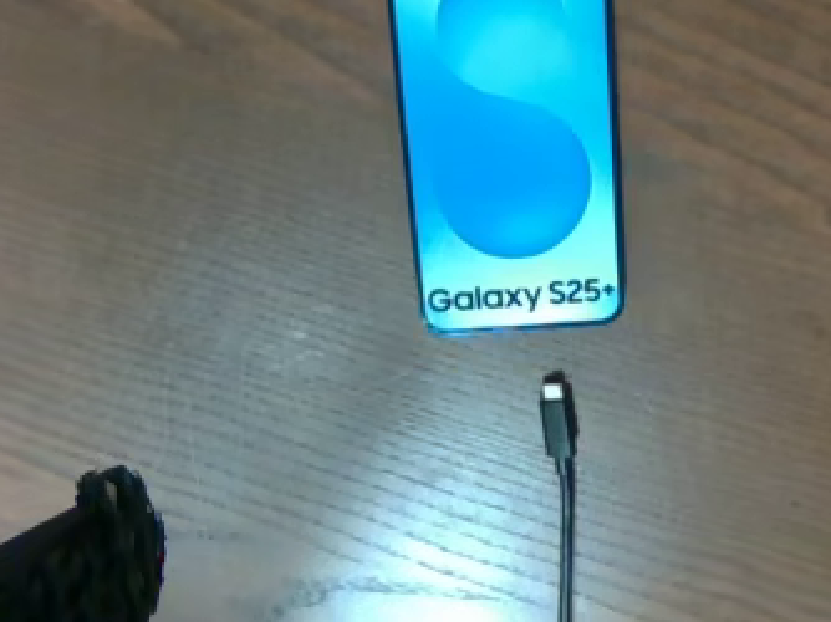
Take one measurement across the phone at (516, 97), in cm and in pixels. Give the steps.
True size ≈ 7.3 cm
Endpoints: (398, 105), (612, 92)
Apparent size = √((612 − 398)² + (105 − 92)²) = 214 px
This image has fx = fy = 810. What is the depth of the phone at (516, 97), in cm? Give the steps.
Depth = focal length × true size / apparent size = 810 × 7.3 / 214 = 27.6 cm
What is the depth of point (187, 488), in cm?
31.6
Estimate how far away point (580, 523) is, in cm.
32.3
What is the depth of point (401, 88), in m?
0.277
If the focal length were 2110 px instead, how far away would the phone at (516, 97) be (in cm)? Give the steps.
Depth = focal length × true size / apparent size = 2110 × 7.3 / 214 = 72.0 cm
